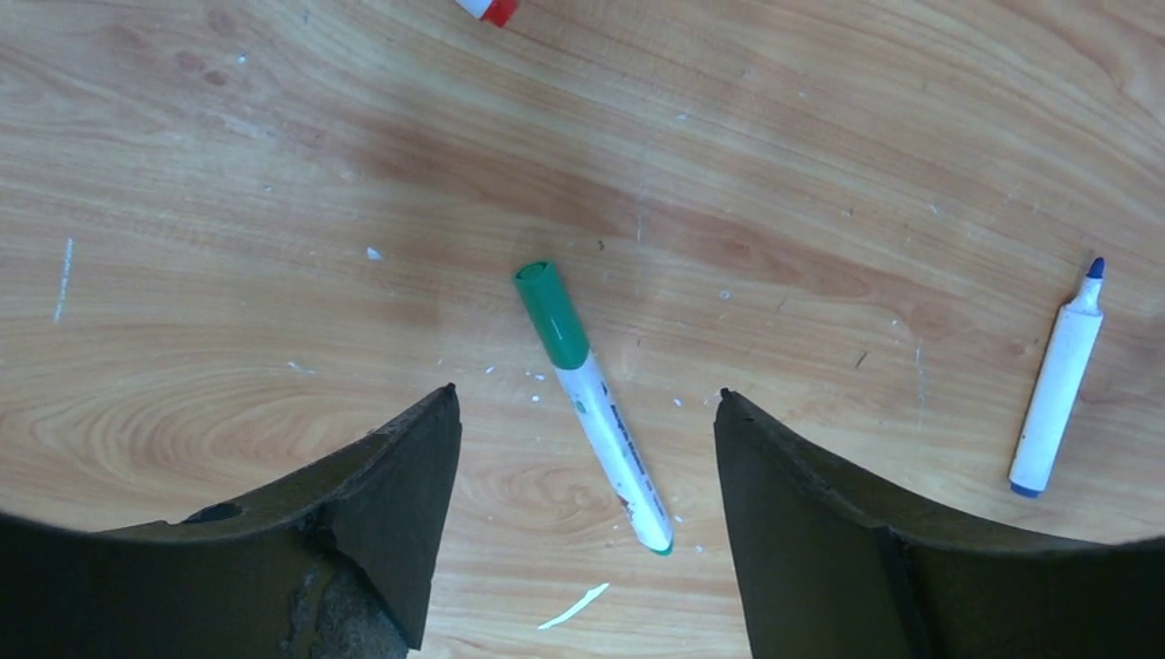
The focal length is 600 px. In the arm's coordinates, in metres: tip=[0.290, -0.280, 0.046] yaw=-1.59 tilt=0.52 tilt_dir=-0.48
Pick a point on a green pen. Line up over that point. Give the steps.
Green pen: at (594, 405)
Going straight down, the gripper lands at: (566, 359)
Error right in the image: about 0.008 m
Error up in the image: about -0.017 m
Image right, in the arm's axes = (cos(yaw), sin(yaw)) = (cos(-1.59), sin(-1.59)) = (-0.019, -1.000)
Image up, in the arm's axes = (-sin(yaw), cos(yaw)) = (1.000, -0.019)
Move = error right * image right + error up * image up = 0.008 * (-0.019, -1.000) + (-0.017) * (1.000, -0.019) = (-0.017, -0.008) m
Goal = tip + move = (0.290, -0.280) + (-0.017, -0.008) = (0.273, -0.288) m
Distance to move = sqrt((-0.017)^2 + (-0.008)^2) = 0.019 m
Lined up before moving (within 0.02 m)? 0.019 < 0.02, so yes
